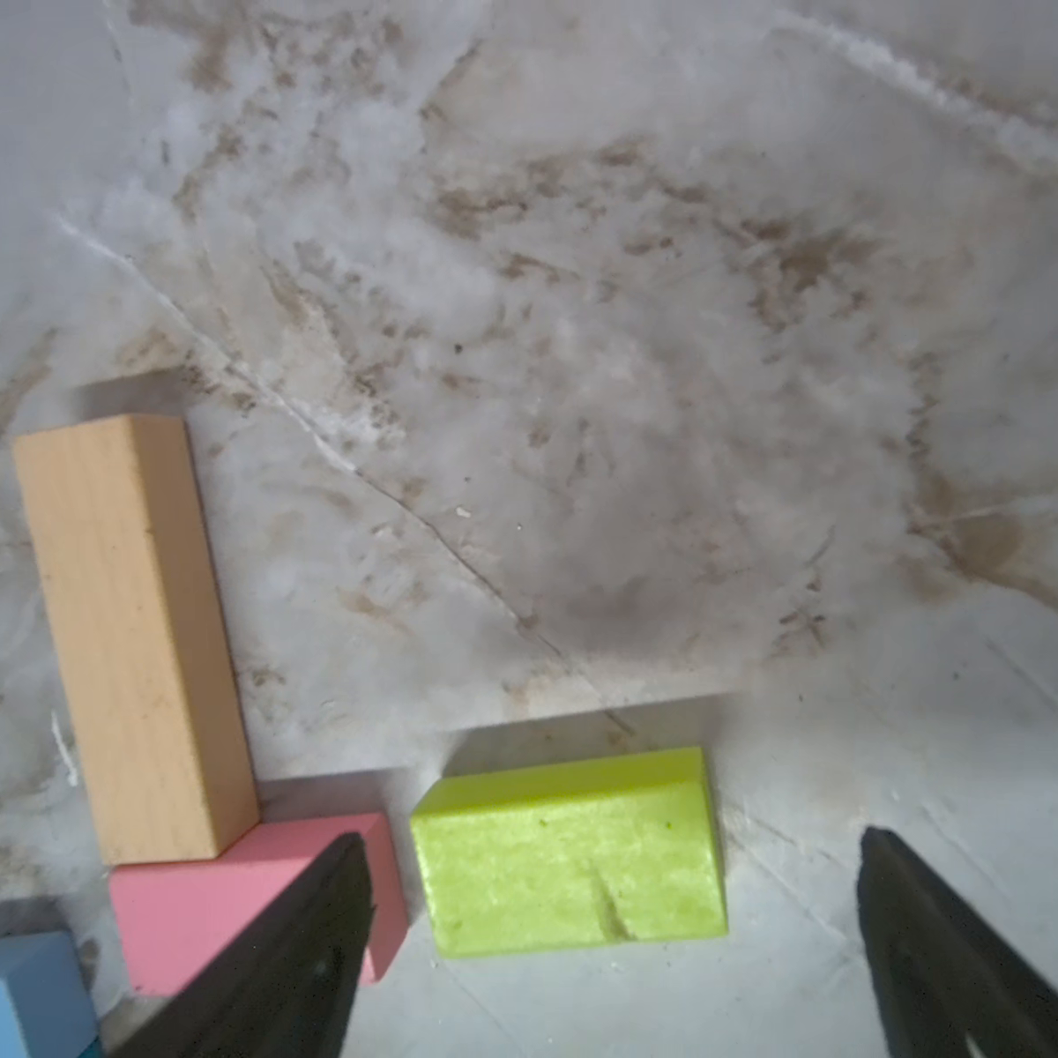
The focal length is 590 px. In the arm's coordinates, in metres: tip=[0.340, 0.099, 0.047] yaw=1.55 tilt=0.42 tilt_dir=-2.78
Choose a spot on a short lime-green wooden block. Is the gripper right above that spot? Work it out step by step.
Short lime-green wooden block: pixel (573, 857)
Where the gripper would land: (635, 806)
Offset right in the image ≈ -0.012 m
Offset up in the image ≈ -0.011 m
Image right, in the arm's axes = (cos(yaw), sin(yaw)) = (cos(1.55), sin(1.55)) = (0.021, 1.000)
Image up, in the arm's axes = (-sin(yaw), cos(yaw)) = (-1.000, 0.021)
Move = offset right × image right + offset up × image up = -0.012 × (0.021, 1.000) + (-0.011) × (-1.000, 0.021) = (0.011, -0.012) m
Target = tip + move = (0.340, 0.099) + (0.011, -0.012) = (0.351, 0.087) m
Distance to move = √(0.011² + (-0.012)²) = 0.016 m
Lined up (within 0.02 m)? 0.016 < 0.02, so yes
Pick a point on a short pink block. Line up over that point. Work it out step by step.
Short pink block: pixel (223, 904)
Where the gripper would land: (635, 806)
Offset right in the image ≈ -0.088 m
Offset up in the image ≈ -0.028 m
Image right, in the arm's axes = (cos(yaw), sin(yaw)) = (cos(1.55), sin(1.55)) = (0.021, 1.000)
Image up, in the arm's axes = (-sin(yaw), cos(yaw)) = (-1.000, 0.021)
Move = offset right × image right + offset up × image up = -0.088 × (0.021, 1.000) + (-0.028) × (-1.000, 0.021) = (0.026, -0.089) m
Target = tip + move = (0.340, 0.099) + (0.026, -0.089) = (0.366, 0.010) m
Distance to move = √(0.026² + (-0.089)²) = 0.093 m
Already lined up (within 0.02 m)? 0.093 ≥ 0.02, so no
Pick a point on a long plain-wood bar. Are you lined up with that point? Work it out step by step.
Long plain-wood bar: pixel (130, 631)
Where the gripper would land: (635, 806)
Offset right in the image ≈ -0.107 m
Offset up in the image ≈ 0.027 m
Image right, in the arm's axes = (cos(yaw), sin(yaw)) = (cos(1.55), sin(1.55)) = (0.021, 1.000)
Image up, in the arm's axes = (-sin(yaw), cos(yaw)) = (-1.000, 0.021)
Move = offset right × image right + offset up × image up = -0.107 × (0.021, 1.000) + 0.027 × (-1.000, 0.021) = (-0.029, -0.106) m
Target = tip + move = (0.340, 0.099) + (-0.029, -0.106) = (0.311, -0.007) m
Distance to move = √((-0.029)² + (-0.106)²) = 0.110 m
Lined up (within 0.02 m)? 0.110 ≥ 0.02, so no
